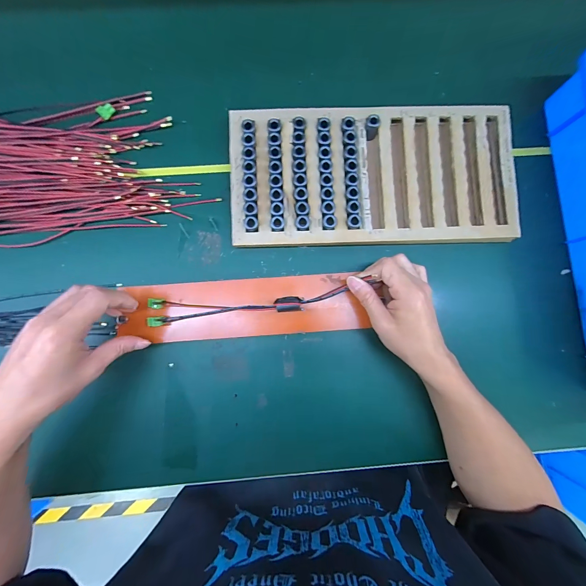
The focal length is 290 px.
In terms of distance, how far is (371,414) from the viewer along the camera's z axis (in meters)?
0.38

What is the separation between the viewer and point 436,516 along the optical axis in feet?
0.97

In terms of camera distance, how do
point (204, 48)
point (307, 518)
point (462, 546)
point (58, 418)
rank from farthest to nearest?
point (204, 48) > point (58, 418) > point (307, 518) > point (462, 546)

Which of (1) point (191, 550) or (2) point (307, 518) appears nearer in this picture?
(1) point (191, 550)

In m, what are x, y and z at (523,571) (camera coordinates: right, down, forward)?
(0.198, 0.238, 0.251)

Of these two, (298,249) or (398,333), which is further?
(298,249)

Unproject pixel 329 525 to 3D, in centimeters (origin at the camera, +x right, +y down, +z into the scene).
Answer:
(3.6, 23.1, 29.4)

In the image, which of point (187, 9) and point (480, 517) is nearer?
point (480, 517)

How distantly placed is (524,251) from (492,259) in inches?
1.42

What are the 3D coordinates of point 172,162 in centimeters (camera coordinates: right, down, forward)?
(-15.9, -17.2, 38.9)

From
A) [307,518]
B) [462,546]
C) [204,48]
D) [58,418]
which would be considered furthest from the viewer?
[204,48]

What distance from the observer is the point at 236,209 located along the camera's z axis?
36.7cm

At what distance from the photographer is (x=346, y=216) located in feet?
1.19

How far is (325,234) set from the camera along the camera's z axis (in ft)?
1.19

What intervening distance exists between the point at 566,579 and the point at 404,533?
0.13 meters

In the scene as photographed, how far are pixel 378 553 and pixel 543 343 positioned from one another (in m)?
0.32

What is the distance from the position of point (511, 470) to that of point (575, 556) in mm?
75

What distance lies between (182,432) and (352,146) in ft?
1.34

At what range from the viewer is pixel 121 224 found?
382 millimetres

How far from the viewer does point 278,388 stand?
0.37 meters

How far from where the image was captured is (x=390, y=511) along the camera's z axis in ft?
1.03

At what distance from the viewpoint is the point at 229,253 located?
0.38 metres

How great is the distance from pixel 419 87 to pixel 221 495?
1.936 feet
